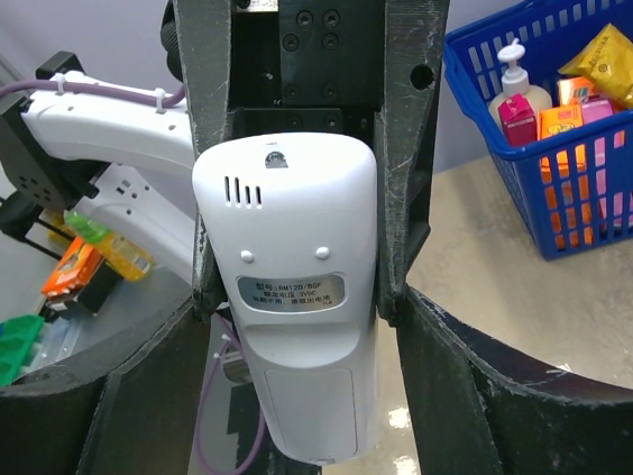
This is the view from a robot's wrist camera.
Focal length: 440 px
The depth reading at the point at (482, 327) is 523 mm.
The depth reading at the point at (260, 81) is 171 mm.
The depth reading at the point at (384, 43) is 159 mm.
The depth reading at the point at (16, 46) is 640 mm.
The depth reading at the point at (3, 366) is 2042 mm.
